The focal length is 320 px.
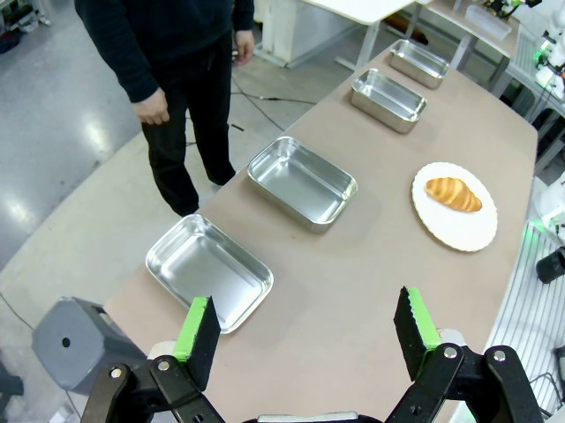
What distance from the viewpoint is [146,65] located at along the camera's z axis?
2.136 feet

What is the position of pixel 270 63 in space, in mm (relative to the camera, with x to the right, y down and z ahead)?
(-90, -1153, 2221)

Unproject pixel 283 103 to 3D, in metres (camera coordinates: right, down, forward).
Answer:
(0.008, -0.739, 2.014)

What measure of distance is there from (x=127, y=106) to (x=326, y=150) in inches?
70.72

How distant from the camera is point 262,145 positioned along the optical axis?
1831mm

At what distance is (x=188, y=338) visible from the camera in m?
0.107

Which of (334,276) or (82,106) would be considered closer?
(334,276)

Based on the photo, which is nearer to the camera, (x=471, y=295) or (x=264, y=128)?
(x=471, y=295)

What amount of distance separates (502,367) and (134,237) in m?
1.650

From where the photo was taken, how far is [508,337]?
0.650m

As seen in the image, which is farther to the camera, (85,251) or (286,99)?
(286,99)

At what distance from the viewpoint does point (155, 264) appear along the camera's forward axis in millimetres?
487

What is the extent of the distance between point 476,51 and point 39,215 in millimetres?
4128

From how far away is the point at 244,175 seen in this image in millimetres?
627

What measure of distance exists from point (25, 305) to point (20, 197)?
0.708 meters

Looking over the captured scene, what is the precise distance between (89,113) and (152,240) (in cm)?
115.3

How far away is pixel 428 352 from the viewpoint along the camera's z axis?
9.4 centimetres

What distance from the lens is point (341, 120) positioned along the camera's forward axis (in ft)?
2.402

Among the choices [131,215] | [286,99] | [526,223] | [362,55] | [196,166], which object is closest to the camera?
[526,223]

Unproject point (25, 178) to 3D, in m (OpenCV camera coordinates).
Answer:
(-1.674, -0.246, 1.596)

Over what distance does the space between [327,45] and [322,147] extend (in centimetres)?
218.4

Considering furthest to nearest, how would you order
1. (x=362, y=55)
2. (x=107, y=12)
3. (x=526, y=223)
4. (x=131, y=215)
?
1. (x=131, y=215)
2. (x=362, y=55)
3. (x=526, y=223)
4. (x=107, y=12)

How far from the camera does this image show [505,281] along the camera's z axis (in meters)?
0.565
